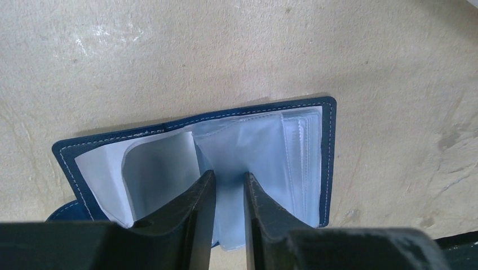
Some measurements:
depth from camera for the card holder at <163, 163>
Tell me briefly. The camera is 137 millimeters from the card holder at <163, 163>.
Relative to my fingertips, how far to the side is the card holder at <163, 163>? Tell me briefly. Estimate: 37 millimeters to the left.
